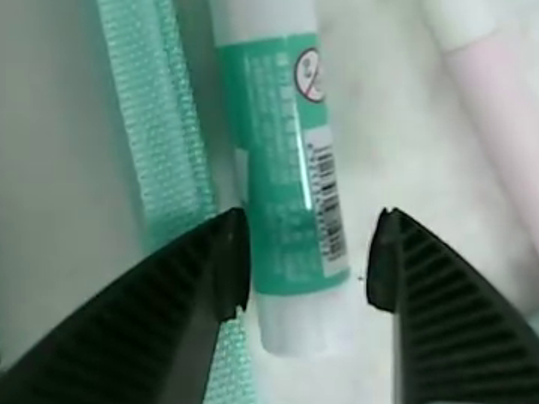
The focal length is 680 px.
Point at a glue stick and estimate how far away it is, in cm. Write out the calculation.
Position in the image: (278, 120)
Edges: (233, 145), (331, 130)
Size in pixels = sqrt((331 - 233)**2 + (145 - 130)**2) = 99 px
Actual size ~ 2.1 cm
Depth = focal length * actual size / size in pixels = 680 * 2.1 / 99 = 14.4 cm
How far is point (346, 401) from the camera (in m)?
0.162
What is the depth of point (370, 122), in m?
0.157
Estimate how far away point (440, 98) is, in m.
0.157
